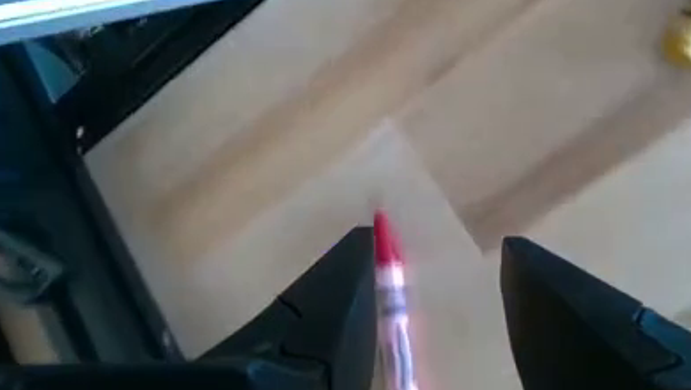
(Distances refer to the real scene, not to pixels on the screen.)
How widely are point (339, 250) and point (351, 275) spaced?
1.2 cm

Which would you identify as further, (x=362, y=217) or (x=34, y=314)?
(x=34, y=314)

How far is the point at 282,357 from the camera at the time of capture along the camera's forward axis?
0.207ft

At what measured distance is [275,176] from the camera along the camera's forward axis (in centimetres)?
16.6

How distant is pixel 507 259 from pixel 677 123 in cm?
6.2

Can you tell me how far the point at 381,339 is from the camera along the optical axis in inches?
6.02

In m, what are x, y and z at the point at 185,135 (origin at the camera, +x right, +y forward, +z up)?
(-0.048, 0.178, 0.018)

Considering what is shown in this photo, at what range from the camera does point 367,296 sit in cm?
8.6

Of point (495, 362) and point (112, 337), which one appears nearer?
point (495, 362)

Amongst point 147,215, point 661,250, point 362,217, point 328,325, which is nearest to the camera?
point 328,325

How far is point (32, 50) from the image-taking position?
19.5cm

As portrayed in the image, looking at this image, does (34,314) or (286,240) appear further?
(34,314)

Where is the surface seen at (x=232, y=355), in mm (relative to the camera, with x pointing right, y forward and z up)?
(-12, 63, -17)

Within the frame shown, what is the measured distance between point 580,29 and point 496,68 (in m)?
0.02

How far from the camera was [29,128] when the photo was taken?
0.18 m

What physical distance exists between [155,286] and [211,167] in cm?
4.0

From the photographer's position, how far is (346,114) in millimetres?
158

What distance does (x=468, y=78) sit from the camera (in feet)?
0.48

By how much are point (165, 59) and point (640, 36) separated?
136 millimetres

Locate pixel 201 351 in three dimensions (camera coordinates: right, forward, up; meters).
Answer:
(-0.041, 0.173, -0.045)

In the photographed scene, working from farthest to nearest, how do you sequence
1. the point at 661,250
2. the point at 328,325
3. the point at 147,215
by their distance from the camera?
the point at 147,215
the point at 661,250
the point at 328,325

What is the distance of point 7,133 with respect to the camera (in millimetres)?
171
